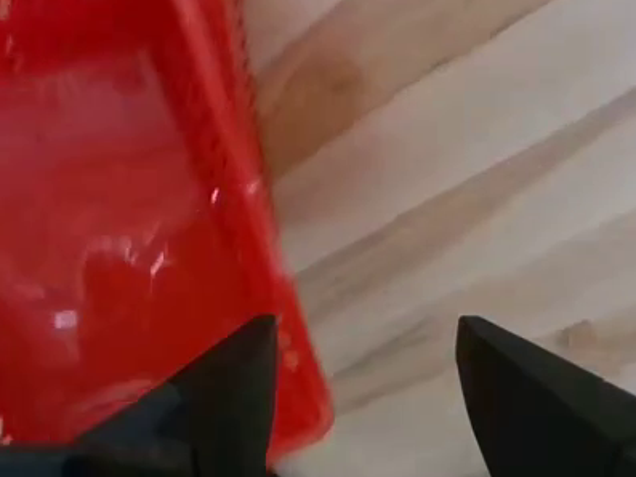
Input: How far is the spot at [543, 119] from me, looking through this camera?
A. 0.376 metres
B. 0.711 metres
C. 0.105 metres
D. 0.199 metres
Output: D.
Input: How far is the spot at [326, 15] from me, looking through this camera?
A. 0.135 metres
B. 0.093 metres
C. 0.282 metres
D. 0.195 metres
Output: D.
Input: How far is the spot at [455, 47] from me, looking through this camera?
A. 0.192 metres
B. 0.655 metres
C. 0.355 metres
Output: A.
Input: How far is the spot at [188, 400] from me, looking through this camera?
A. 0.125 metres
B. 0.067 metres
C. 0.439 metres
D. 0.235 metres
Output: B.
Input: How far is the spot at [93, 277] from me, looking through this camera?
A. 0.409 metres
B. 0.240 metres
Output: B.
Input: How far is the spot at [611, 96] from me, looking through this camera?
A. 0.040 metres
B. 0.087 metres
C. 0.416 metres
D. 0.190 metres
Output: D.
